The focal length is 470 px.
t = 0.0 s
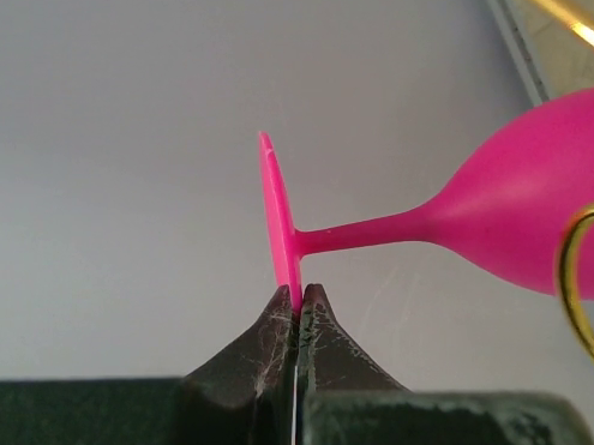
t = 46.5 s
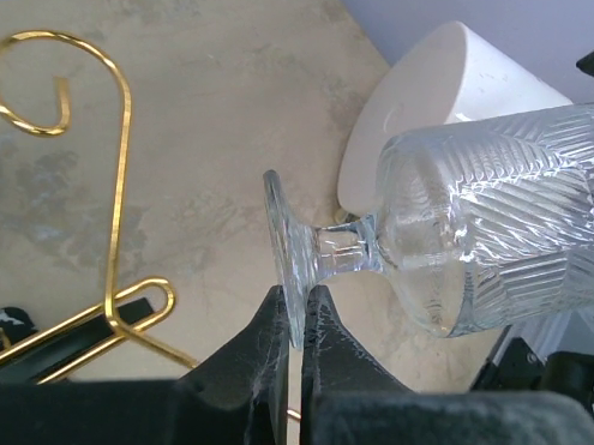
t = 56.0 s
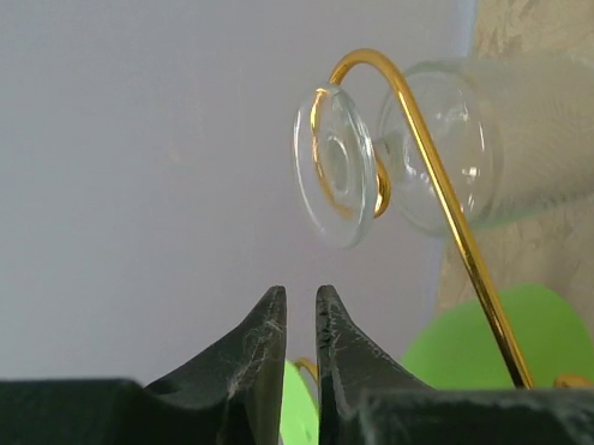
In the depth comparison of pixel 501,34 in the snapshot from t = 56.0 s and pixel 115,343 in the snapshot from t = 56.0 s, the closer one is pixel 501,34 in the snapshot from t = 56.0 s.
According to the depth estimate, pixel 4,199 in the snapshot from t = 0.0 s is 29.8 centimeters from the camera.
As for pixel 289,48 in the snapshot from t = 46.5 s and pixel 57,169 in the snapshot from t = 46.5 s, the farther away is pixel 289,48 in the snapshot from t = 46.5 s.
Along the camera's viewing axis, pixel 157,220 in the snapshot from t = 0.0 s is 32.5 centimeters out.
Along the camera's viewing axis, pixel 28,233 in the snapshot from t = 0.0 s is 29.7 centimeters out.
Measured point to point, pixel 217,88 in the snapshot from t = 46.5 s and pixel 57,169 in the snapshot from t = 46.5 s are 21.6 centimeters apart.
